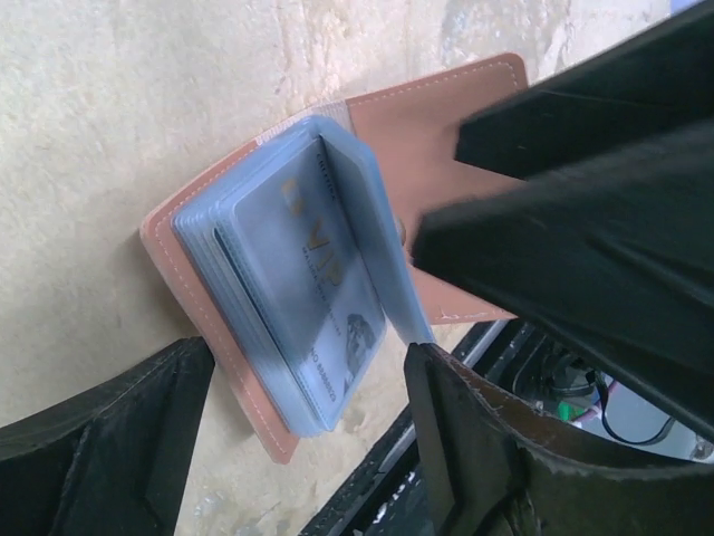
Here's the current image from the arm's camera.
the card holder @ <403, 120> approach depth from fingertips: 67 mm.
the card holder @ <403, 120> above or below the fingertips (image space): Above.
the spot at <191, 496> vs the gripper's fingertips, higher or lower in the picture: Lower.
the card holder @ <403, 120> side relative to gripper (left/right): Right.
